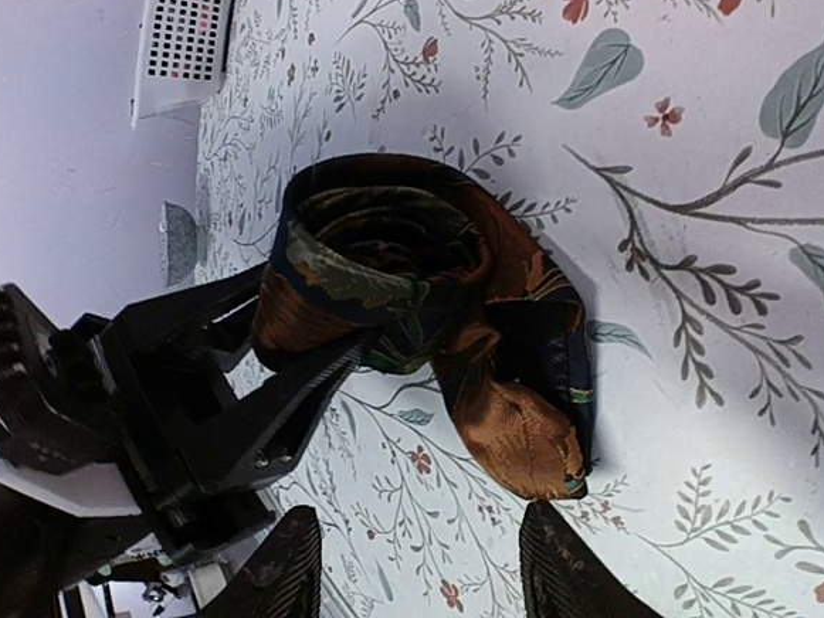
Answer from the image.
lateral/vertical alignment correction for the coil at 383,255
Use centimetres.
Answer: 1.1 to the left and 2.1 up
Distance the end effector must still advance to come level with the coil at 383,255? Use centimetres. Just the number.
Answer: 9.4
